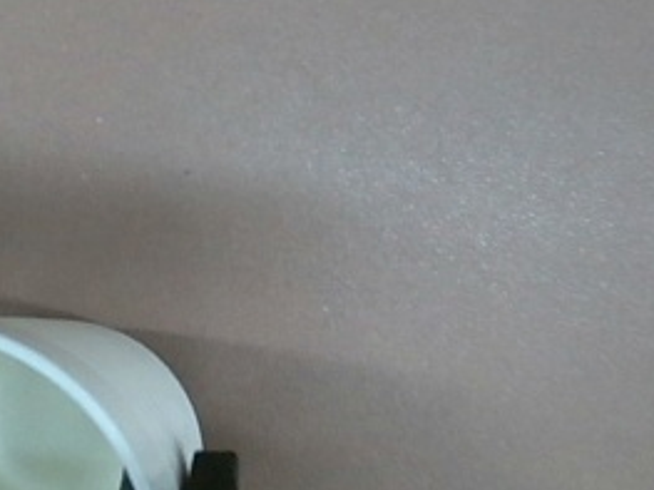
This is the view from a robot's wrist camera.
Compute the depth of the point at (471, 314) in camera coordinates.
1: 67.9cm
2: 21.9cm
3: 38.5cm
2: 21.9cm
Compute the depth of the point at (140, 98) in camera coordinates.
1: 20.9cm
2: 10.7cm
3: 5.5cm
1: 20.9cm
From this vantage point, how far off is the point at (607, 55)?
1: 13.6cm
2: 35.8cm
3: 22.1cm
3: 22.1cm
